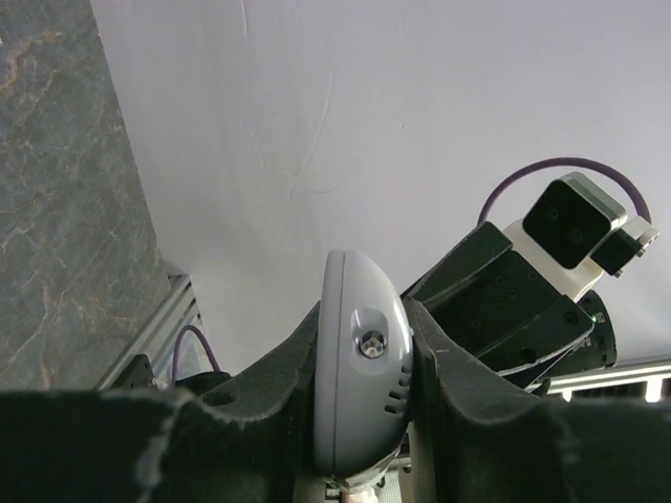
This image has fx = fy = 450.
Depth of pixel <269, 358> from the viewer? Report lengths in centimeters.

9.6 centimeters

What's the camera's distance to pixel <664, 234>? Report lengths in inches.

28.4 inches

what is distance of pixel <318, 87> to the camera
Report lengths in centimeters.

65.2 centimeters

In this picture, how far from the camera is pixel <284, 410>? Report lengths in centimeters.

6.6 centimeters

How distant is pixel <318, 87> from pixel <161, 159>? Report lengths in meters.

0.254 meters

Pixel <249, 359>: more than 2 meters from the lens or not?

no

